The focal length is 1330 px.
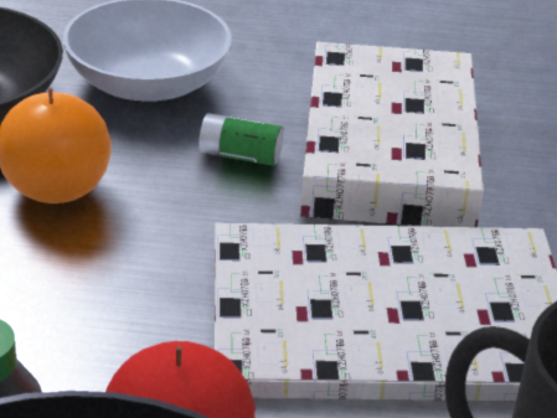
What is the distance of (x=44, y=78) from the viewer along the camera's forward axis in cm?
89.8

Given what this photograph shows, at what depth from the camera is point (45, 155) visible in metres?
0.775

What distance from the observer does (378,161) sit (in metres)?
0.815

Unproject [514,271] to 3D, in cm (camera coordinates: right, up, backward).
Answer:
(13.5, -3.6, -76.4)

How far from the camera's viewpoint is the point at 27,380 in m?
0.560

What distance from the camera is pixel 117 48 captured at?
95.8 cm

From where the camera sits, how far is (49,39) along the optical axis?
91.2 centimetres

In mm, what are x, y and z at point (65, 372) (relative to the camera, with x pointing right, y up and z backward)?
(-112, -86, -695)

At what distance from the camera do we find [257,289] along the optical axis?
2.423ft

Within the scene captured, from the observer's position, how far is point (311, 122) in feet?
2.782

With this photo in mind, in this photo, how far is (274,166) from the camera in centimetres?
86.0
